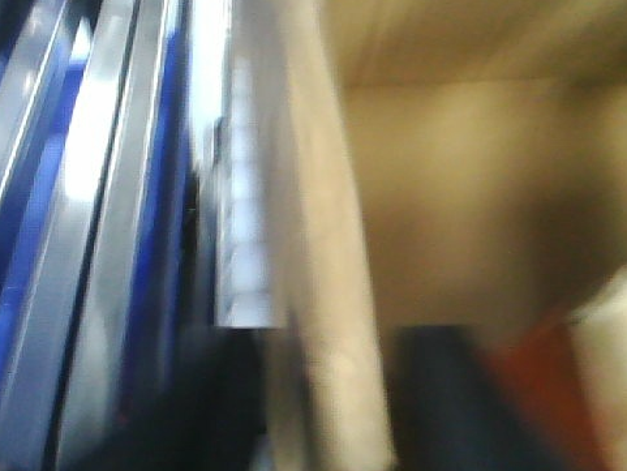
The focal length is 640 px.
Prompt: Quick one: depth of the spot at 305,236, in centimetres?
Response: 10.2

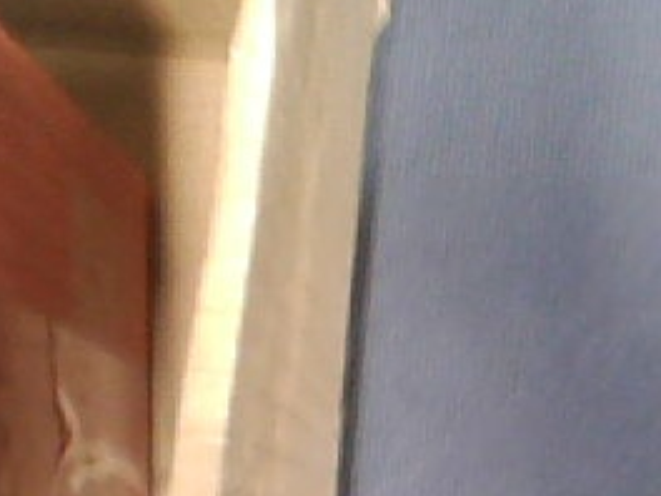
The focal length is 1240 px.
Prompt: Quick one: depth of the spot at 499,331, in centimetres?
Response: 33.2

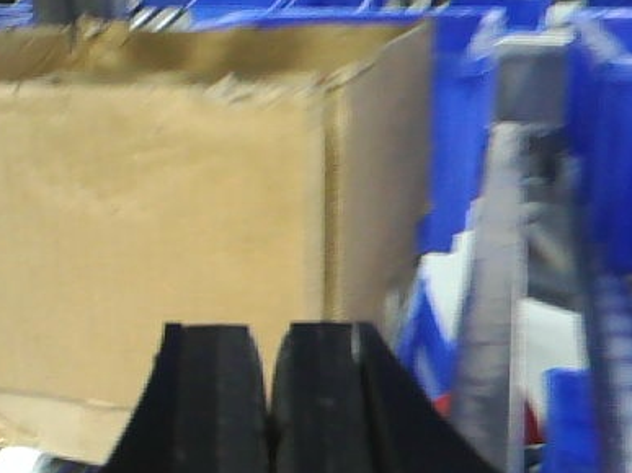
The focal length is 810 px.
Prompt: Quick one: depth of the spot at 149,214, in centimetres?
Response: 35.2

